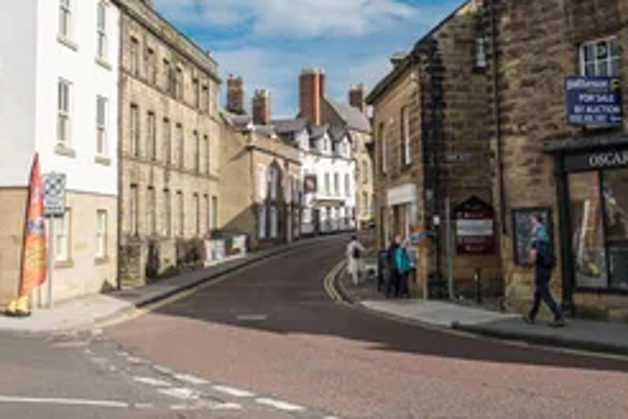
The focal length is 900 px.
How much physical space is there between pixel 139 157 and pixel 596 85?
17.4 meters

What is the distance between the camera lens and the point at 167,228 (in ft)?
115

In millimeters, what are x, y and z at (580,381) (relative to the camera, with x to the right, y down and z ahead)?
(3404, 2183, 12081)

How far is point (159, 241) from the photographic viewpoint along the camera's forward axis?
33.5 meters

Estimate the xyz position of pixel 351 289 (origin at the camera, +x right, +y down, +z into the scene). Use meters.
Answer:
(1.16, 2.56, 29.67)

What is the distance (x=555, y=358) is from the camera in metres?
14.4

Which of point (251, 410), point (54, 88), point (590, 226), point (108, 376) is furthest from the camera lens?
point (54, 88)

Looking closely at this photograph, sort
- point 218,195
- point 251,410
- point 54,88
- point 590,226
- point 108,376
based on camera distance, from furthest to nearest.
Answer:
point 218,195
point 54,88
point 590,226
point 108,376
point 251,410

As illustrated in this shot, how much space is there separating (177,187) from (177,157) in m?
1.31

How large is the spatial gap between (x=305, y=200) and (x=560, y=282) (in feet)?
176

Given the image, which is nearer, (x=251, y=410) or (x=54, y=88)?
(x=251, y=410)

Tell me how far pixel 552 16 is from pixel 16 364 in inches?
536

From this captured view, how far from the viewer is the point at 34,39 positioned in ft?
71.2

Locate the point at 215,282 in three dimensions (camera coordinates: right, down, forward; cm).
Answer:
(-363, 262, 3294)

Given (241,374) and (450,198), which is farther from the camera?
(450,198)

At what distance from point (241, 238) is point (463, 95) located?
80.8ft

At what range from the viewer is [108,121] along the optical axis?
90.5ft

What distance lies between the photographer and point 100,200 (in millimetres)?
27026

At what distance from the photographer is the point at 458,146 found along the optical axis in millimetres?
25916

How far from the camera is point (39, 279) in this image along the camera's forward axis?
21.0 m

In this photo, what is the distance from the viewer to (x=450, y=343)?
1642cm

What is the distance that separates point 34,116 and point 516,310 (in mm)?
12337

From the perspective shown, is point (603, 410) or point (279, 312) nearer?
point (603, 410)
